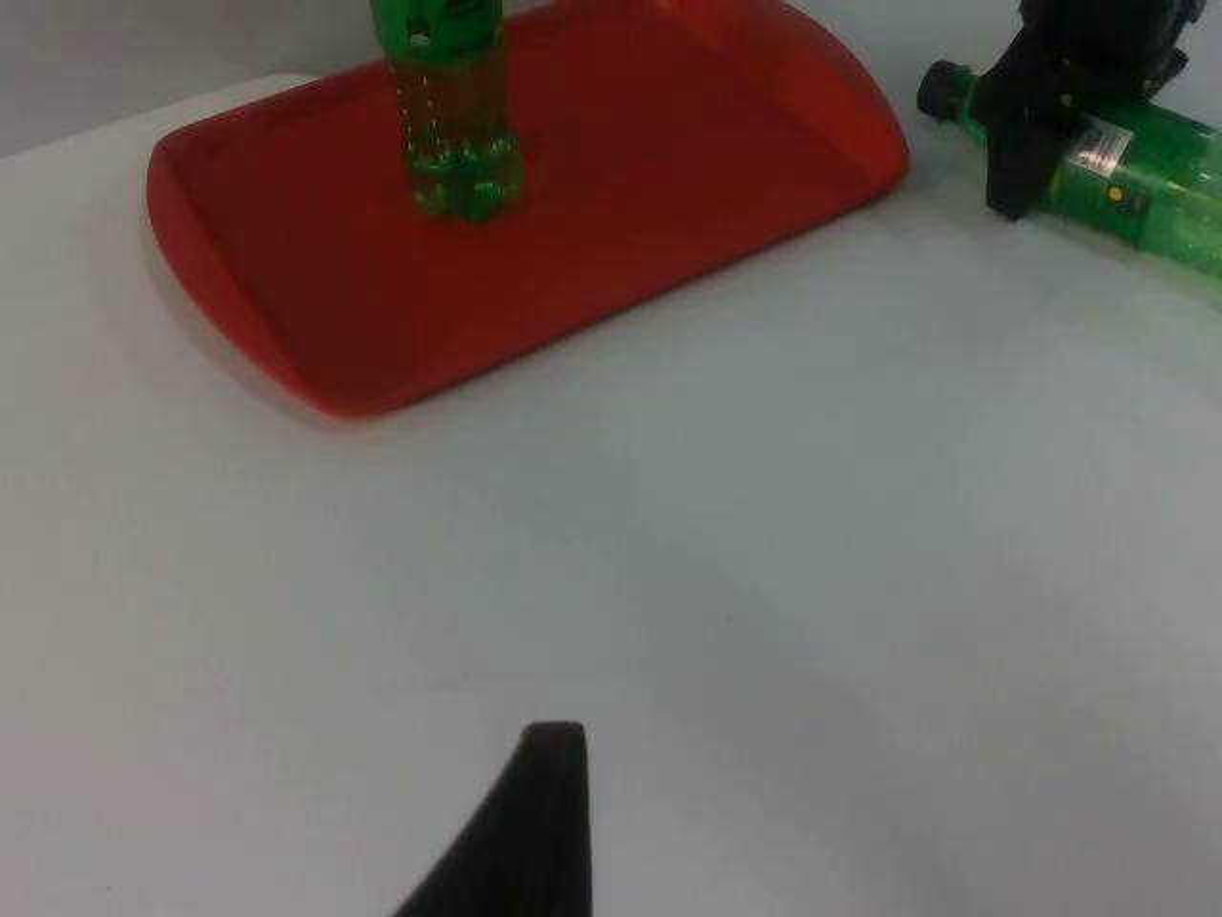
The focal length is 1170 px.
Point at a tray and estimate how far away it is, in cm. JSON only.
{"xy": [631, 211], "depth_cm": 61.7}
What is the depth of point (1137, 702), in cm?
43.4
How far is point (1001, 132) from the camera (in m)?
0.602
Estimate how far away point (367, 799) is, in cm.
41.2
